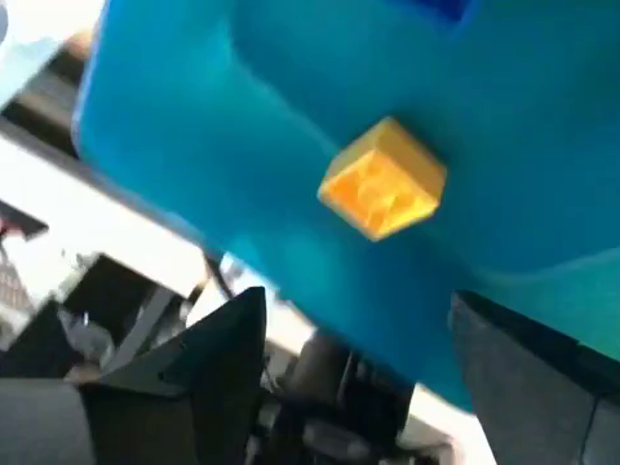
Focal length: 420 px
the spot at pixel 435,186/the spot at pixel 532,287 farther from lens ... The spot at pixel 532,287.
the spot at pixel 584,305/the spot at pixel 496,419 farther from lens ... The spot at pixel 584,305.
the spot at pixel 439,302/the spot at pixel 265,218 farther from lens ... The spot at pixel 439,302.
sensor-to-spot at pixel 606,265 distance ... 16.9 cm.
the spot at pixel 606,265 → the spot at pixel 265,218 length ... 13.9 cm.
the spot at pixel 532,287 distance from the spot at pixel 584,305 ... 2.3 cm.
